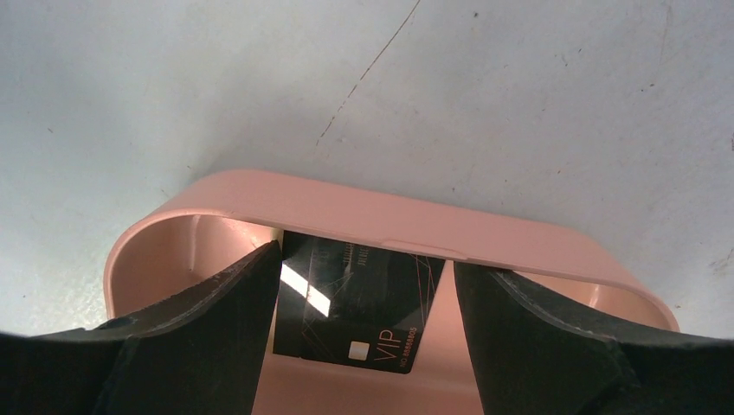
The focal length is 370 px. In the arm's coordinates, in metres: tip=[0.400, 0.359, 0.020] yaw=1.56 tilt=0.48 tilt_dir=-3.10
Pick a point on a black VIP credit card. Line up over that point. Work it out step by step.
Black VIP credit card: at (357, 290)
Going straight down, the gripper lands at: (366, 249)
Offset right in the image ~ -0.004 m
Offset up in the image ~ -0.021 m
Image right, in the arm's axes = (cos(yaw), sin(yaw)) = (cos(1.56), sin(1.56)) = (0.011, 1.000)
Image up, in the arm's axes = (-sin(yaw), cos(yaw)) = (-1.000, 0.011)
Move = offset right * image right + offset up * image up = -0.004 * (0.011, 1.000) + (-0.021) * (-1.000, 0.011) = (0.021, -0.004) m
New position = tip + move = (0.400, 0.359) + (0.021, -0.004) = (0.421, 0.355) m
Distance to move = sqrt(0.021**2 + (-0.004)**2) = 0.021 m
Lined up before moving (within 0.02 m)? 0.021 >= 0.02, so no
